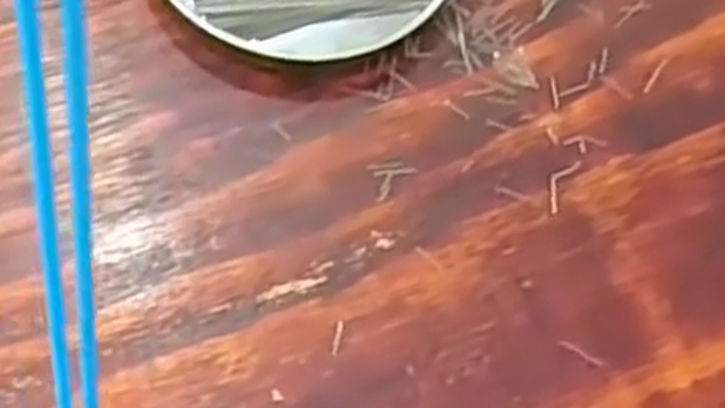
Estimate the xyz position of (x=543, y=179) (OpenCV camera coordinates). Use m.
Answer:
(0.068, -0.009, 0.439)

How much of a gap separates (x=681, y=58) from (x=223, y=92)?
185mm

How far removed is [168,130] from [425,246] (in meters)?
0.11

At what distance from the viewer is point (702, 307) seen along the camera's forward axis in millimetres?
429

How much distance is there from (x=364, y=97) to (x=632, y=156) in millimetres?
106

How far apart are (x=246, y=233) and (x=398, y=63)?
95 mm

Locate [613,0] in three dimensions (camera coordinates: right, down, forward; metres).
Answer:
(0.101, -0.084, 0.471)

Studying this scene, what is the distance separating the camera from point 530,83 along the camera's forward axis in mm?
451

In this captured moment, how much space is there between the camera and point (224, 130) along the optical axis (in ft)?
1.40

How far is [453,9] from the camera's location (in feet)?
1.50

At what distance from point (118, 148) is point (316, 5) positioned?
0.10 meters

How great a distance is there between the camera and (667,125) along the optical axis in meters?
0.45

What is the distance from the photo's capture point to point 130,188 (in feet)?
1.35

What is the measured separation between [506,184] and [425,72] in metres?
0.06

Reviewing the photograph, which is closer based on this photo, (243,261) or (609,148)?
(243,261)

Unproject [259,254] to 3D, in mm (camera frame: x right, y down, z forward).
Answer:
(-39, 19, 408)

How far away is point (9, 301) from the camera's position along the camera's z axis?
1.263 ft

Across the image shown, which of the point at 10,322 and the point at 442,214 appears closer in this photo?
the point at 10,322

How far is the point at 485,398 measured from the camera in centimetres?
40.3

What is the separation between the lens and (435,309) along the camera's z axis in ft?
1.35
